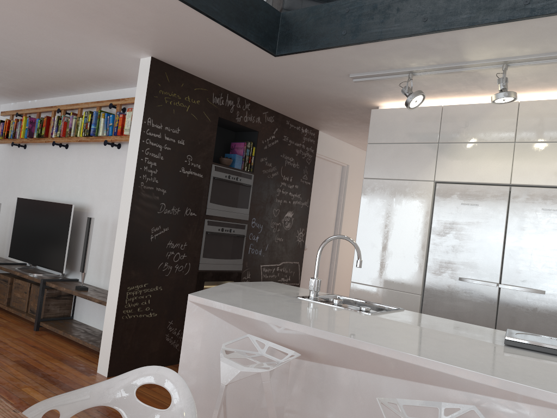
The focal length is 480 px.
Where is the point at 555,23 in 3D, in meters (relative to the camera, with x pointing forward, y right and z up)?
(2.46, 1.41, 0.95)

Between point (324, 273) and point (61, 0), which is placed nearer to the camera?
point (61, 0)

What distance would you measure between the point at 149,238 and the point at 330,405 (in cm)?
224

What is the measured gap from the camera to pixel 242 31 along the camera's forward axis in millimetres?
3113

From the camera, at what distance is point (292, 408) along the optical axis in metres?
2.32

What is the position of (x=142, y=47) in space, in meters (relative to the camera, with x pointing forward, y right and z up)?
(3.60, -1.01, 1.21)

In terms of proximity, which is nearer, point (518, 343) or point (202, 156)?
point (518, 343)

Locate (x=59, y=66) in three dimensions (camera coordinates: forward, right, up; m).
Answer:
(4.40, -2.00, 1.30)

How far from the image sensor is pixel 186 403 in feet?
5.60

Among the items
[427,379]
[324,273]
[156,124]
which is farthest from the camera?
[324,273]

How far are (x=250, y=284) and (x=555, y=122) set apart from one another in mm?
2407

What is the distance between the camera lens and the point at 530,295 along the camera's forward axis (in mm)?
3374

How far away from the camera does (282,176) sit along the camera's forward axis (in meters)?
5.23

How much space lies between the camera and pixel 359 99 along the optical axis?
4.24 meters

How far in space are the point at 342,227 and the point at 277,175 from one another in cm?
160

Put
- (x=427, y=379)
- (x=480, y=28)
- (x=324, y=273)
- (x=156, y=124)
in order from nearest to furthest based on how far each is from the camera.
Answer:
(x=427, y=379) < (x=480, y=28) < (x=156, y=124) < (x=324, y=273)

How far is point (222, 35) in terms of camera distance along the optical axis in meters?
3.18

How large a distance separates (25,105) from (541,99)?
584 cm

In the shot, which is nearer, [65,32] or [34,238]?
[65,32]

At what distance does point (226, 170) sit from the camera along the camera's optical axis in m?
4.53

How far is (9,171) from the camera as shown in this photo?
627cm

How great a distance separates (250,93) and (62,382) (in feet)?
9.34

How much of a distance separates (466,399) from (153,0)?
2573mm
